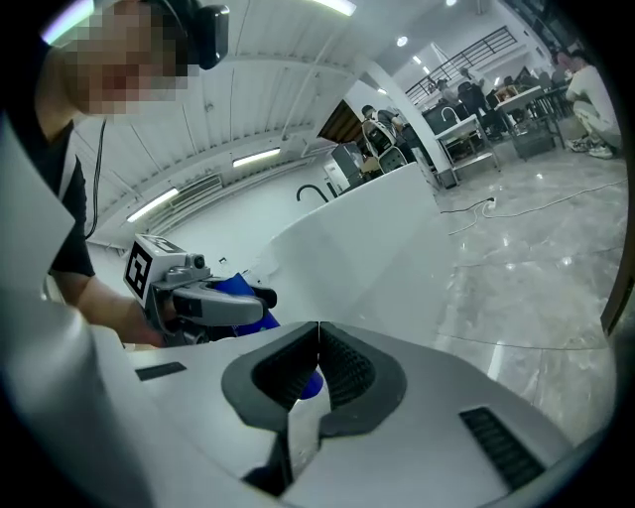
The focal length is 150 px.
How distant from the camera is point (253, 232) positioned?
13.069ft

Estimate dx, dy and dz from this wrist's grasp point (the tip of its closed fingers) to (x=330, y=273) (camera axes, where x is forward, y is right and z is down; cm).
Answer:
(17.8, 3.1, -0.6)

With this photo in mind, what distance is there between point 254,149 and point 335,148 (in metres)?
2.06

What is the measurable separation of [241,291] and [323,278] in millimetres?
173

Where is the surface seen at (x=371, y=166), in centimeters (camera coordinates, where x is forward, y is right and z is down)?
(275.8, 109.3, -169.9)

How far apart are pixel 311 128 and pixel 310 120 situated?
20.7cm

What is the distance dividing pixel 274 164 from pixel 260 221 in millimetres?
1870

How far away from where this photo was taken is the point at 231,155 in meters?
2.79

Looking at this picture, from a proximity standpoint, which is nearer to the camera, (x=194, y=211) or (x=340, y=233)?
(x=340, y=233)

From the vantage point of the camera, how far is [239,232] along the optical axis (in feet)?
12.54

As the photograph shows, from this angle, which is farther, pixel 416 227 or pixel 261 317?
pixel 416 227

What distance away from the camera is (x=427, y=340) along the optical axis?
421mm

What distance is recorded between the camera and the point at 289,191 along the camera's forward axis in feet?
14.77

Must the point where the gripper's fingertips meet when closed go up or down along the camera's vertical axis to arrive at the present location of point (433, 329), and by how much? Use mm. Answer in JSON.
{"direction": "down", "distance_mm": 252}

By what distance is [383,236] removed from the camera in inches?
14.32

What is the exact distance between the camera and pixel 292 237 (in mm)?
275

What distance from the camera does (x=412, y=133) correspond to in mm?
2085

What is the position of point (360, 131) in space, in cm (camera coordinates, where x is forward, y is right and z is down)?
(362.5, 123.2, -341.8)

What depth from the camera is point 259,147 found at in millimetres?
3116

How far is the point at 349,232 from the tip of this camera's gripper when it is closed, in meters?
0.23

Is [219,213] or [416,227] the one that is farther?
[219,213]

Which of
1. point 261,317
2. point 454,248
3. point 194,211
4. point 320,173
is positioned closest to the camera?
point 261,317

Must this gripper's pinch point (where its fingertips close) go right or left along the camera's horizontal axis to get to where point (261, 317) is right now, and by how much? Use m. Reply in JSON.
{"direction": "left", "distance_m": 0.043}

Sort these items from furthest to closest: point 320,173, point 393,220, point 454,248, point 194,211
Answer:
1. point 320,173
2. point 194,211
3. point 454,248
4. point 393,220

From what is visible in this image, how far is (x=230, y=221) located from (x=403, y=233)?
14.135 feet

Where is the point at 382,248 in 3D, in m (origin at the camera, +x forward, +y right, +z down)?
(0.355, 0.159, -0.001)

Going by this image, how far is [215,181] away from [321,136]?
3.13 metres
